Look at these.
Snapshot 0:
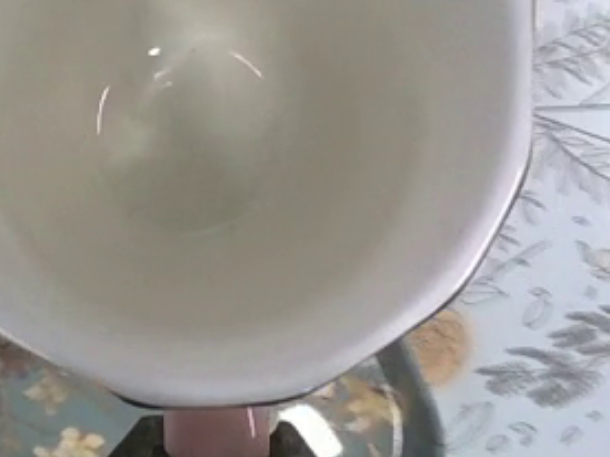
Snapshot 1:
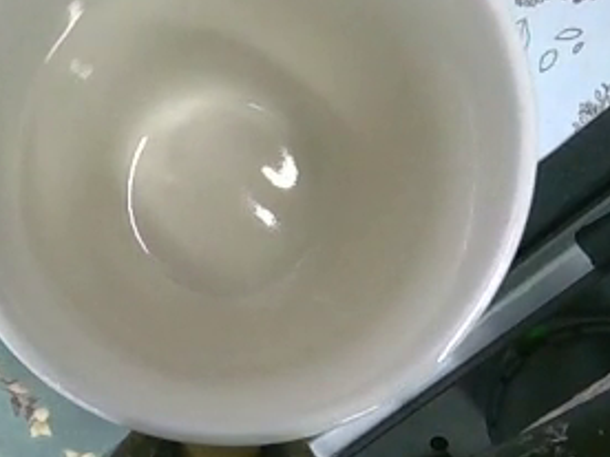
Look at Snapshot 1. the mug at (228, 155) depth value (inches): 5.8
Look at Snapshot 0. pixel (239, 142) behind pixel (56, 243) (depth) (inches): 0.8
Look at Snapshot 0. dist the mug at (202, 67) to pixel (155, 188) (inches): 0.8
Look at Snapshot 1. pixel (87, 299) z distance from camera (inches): 5.2
